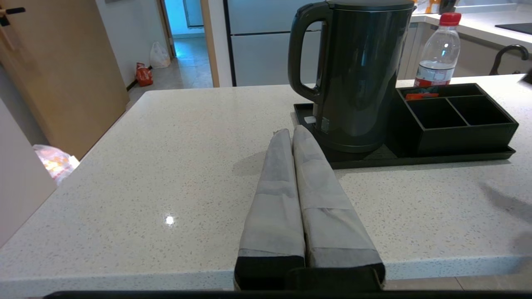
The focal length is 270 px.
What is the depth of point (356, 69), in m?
0.427
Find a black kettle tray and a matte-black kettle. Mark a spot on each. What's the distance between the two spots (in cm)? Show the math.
Black kettle tray: pixel (388, 156), depth ≈ 49.8 cm
Matte-black kettle: pixel (364, 24), depth ≈ 38.7 cm
Difference in the image plane ≈ 20.8 cm
Depth difference = 49.8 - 38.7 = 11.1 cm
Total distance = √(difference in the image plane² + depth difference²) = √(20.8² + 11.1²) = 23.6 cm
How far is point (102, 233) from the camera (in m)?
0.375
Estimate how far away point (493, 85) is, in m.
0.748
